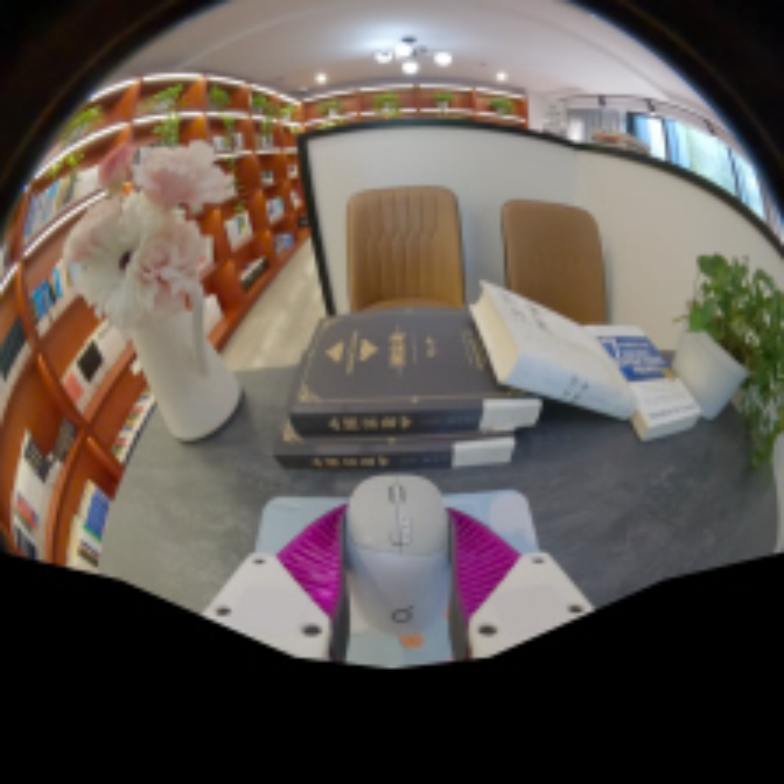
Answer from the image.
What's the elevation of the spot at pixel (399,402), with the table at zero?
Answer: 6.5 cm
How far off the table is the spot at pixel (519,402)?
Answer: 6.2 cm
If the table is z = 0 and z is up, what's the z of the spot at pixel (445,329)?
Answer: 6.9 cm
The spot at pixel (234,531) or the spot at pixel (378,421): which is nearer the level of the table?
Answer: the spot at pixel (234,531)
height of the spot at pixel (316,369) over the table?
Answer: 6.8 cm
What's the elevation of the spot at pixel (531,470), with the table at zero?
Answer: 0.0 cm
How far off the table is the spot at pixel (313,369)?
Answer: 6.8 cm
